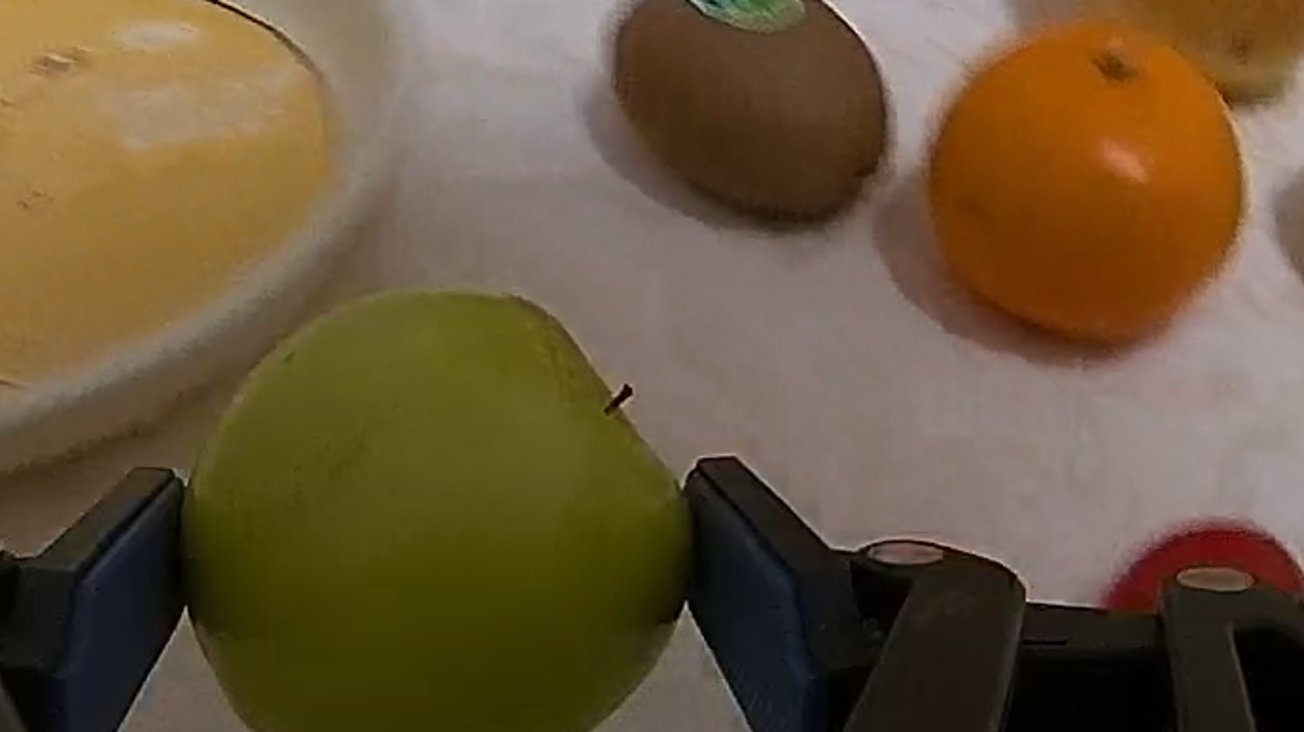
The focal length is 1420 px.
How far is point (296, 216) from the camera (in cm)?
27.8
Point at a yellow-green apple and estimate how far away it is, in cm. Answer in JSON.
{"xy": [436, 540], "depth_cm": 12.3}
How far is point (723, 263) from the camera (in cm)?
26.8
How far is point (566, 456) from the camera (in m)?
0.128
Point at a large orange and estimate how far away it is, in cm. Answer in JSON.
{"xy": [1085, 180], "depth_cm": 22.1}
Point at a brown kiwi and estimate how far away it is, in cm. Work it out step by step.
Location: (748, 95)
Edge pixels: (623, 7), (874, 175)
Apparent span = √((874 − 623)² + (175 − 7)²) = 302 px
Physical span ≈ 6.1 cm
Depth = focal length × physical span ÷ apparent span = 1420 × 6.1 ÷ 302 = 28.7 cm
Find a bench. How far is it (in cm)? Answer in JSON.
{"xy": [839, 379], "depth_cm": 24.2}
